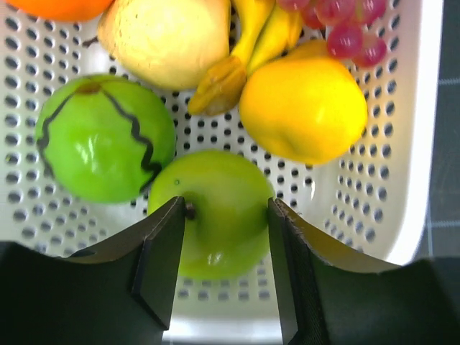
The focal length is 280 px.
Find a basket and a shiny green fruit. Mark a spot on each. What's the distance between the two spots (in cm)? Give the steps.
Basket: pixel (364, 198), depth ≈ 16.4 cm
Shiny green fruit: pixel (224, 188), depth ≈ 14.6 cm
Difference in the image plane ≈ 8.2 cm
Depth difference = 16.4 - 14.6 = 1.8 cm
Distance = √(difference in the image plane² + depth difference²) = √(8.2² + 1.8²) = 8.4 cm
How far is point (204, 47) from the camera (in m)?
0.162
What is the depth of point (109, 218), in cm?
22.4
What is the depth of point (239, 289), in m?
0.160
